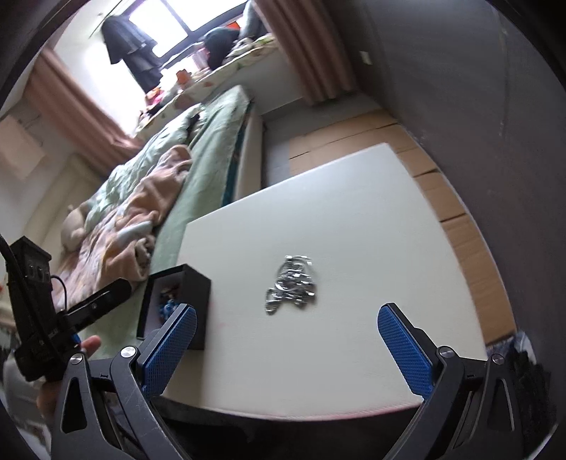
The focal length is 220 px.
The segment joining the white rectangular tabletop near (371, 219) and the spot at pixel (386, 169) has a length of 0.094 m.
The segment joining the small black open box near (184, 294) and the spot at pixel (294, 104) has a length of 1.748 m.
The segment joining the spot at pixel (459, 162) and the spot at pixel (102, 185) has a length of 2.221 m.
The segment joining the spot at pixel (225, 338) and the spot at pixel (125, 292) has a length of 0.159 m.
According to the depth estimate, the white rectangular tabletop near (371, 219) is 0.259 m from the camera.
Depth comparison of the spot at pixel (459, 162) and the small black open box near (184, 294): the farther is the spot at pixel (459, 162).
